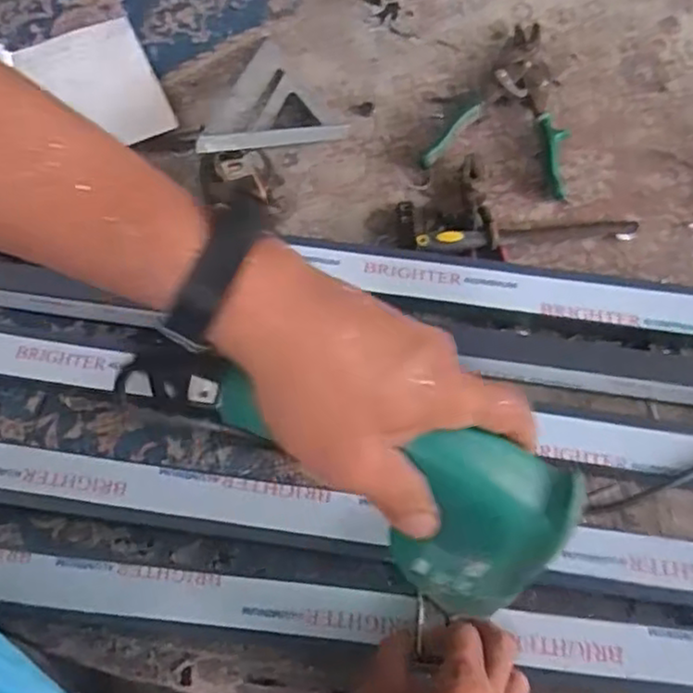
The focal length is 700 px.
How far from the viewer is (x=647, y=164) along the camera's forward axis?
74.4 cm

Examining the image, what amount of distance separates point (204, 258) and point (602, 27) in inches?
29.31

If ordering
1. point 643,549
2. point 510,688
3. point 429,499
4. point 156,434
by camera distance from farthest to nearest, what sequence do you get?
point 156,434 > point 643,549 > point 510,688 > point 429,499

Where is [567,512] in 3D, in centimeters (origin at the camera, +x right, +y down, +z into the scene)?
(10.4, 7.9, 33.1)

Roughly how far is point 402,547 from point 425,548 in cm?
2.2

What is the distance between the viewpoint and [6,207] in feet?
0.810

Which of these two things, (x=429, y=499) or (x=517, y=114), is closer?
(x=429, y=499)

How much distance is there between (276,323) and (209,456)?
37.5 cm

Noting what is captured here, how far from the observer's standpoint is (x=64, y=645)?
0.551 meters

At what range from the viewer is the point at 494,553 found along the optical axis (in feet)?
1.107

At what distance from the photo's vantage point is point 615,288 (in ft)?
2.078

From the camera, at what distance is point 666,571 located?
0.541 metres

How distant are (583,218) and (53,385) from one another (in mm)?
535

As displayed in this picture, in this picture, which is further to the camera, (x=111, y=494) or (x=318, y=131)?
(x=318, y=131)

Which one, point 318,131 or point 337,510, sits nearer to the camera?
point 337,510

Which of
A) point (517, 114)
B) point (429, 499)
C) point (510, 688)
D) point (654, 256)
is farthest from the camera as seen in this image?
point (517, 114)

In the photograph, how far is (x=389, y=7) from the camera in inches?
33.10

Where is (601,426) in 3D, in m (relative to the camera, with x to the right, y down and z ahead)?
(0.216, 0.068, 0.593)

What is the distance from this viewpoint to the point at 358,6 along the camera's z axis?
84.2cm

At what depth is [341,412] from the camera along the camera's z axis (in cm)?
28.4

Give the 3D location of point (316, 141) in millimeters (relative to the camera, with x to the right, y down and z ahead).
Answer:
(-32, -218, 745)

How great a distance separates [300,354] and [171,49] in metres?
0.691

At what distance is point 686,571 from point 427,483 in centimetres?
33.5
